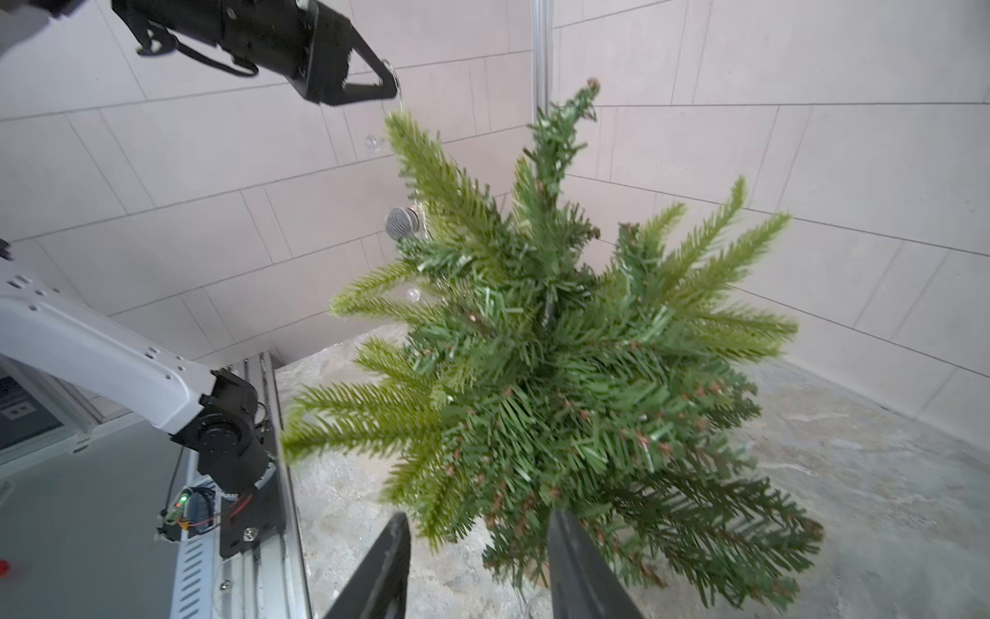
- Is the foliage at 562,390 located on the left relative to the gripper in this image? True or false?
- False.
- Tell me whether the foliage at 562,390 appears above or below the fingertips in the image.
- Above.
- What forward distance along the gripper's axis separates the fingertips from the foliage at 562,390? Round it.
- Around 9 cm.
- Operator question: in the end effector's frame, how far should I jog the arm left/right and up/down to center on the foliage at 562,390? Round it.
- Right 4 cm; down 2 cm.
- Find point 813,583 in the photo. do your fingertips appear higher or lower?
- Higher.
